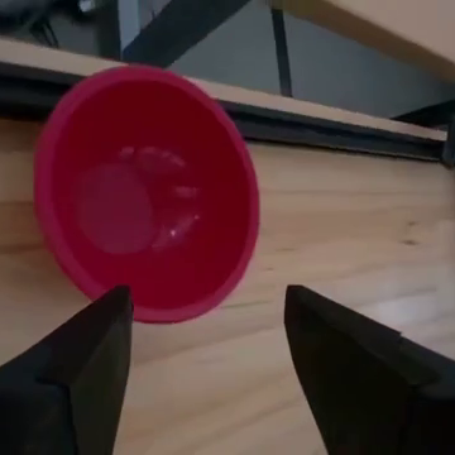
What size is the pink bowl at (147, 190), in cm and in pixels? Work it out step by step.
Real size ≈ 12.6 cm
Opposite edges: (146, 66), (146, 322)
Size in the image = 322 − 66 = 256 px
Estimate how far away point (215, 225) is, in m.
0.232
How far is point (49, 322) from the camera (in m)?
0.212
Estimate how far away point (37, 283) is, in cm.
21.1
